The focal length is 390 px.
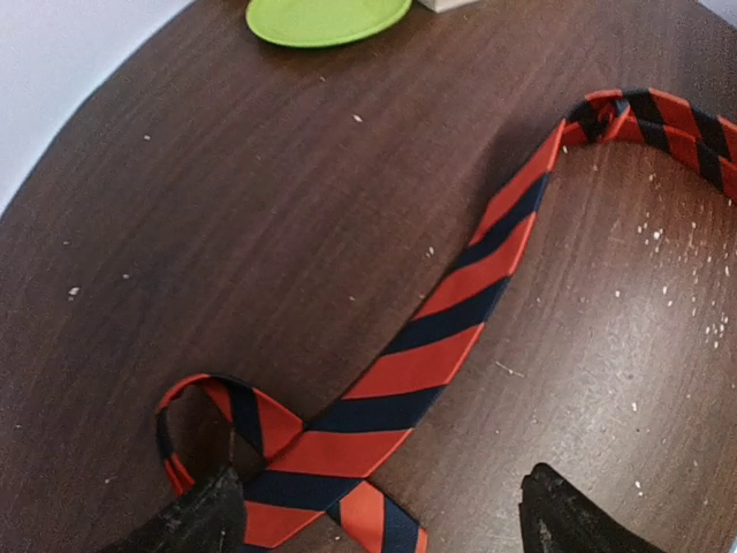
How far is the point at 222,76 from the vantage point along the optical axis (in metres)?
0.283

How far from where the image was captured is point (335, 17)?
0.946 feet

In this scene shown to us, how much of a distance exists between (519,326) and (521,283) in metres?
0.026

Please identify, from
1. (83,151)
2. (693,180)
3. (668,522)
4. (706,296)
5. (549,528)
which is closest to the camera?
(549,528)

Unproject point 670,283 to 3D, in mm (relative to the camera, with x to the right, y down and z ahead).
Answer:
(202, -3, 216)

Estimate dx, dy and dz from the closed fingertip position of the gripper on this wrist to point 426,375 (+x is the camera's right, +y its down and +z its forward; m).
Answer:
(0.023, -0.009, 0.098)

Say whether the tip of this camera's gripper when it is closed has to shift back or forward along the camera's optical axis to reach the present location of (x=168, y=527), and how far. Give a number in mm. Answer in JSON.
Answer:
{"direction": "back", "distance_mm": 33}

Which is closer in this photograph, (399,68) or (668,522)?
(668,522)

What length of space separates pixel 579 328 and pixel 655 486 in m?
0.119

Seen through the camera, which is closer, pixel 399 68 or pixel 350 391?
pixel 350 391

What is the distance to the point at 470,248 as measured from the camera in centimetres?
22.2

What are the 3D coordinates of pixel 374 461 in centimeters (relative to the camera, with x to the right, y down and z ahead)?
(-0.2, 8.6, 17.9)

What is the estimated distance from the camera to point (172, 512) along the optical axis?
2.56 inches

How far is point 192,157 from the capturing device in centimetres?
26.0

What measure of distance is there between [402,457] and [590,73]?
0.336m

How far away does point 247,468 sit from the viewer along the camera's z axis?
199mm

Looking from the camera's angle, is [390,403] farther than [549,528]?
Yes

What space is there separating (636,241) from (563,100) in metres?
0.125

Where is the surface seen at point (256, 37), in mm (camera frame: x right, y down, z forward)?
(-113, -232, 296)

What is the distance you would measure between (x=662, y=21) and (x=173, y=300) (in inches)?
22.57

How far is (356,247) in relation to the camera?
233mm

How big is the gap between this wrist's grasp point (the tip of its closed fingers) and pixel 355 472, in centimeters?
9.5

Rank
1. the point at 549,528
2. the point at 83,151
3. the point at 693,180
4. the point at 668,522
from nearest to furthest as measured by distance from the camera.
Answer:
the point at 549,528
the point at 668,522
the point at 693,180
the point at 83,151

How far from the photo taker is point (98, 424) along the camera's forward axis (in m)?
0.208

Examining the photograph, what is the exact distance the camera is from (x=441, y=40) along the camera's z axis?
281mm

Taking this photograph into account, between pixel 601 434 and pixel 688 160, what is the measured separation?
0.227 meters

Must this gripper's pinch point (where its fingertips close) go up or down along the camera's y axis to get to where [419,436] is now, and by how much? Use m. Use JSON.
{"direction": "down", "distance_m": 0.028}
